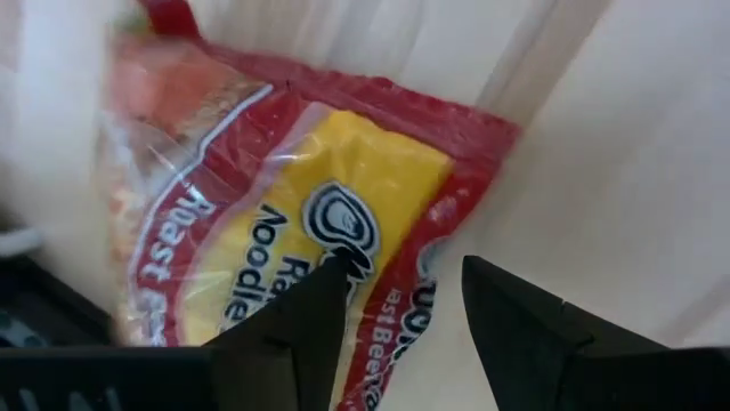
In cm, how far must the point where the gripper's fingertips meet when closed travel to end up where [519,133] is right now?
5.5

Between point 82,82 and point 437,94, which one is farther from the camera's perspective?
point 82,82

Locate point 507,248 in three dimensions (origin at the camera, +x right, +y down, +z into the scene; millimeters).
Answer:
(46, 13, 123)

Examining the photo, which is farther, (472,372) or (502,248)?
(472,372)

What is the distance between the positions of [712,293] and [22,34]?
0.295 m

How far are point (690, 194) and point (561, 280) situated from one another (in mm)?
42

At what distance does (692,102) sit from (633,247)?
0.138 ft

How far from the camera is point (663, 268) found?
10.8cm

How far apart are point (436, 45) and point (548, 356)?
0.295 feet

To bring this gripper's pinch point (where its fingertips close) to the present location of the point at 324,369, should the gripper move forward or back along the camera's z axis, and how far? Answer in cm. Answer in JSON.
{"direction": "back", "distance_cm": 2.8}

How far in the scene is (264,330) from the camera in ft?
0.206

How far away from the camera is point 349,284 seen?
0.105 meters

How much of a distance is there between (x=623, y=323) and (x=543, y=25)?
9.5 centimetres

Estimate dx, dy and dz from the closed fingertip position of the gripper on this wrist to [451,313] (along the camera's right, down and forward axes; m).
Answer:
(0.021, 0.020, 0.030)

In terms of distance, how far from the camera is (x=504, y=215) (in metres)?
0.120

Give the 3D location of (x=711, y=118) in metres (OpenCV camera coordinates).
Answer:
(0.087, -0.023, 0.093)

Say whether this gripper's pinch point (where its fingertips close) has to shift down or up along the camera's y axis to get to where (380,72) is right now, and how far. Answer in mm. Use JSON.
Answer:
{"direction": "up", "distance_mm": 64}

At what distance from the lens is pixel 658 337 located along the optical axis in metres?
0.115

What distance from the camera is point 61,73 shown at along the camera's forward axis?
173 millimetres

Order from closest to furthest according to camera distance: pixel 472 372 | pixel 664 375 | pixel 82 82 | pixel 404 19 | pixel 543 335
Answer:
pixel 664 375 < pixel 543 335 < pixel 404 19 < pixel 472 372 < pixel 82 82

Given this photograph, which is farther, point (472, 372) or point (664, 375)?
point (472, 372)

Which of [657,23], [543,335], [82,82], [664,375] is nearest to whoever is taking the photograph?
[664,375]

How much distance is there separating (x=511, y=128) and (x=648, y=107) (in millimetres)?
34

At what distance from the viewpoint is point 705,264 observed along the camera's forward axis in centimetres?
10.4

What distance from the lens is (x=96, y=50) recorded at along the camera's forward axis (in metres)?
0.161

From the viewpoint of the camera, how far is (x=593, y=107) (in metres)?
0.102

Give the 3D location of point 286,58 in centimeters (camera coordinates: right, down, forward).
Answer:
(-2.8, -5.2, 12.7)
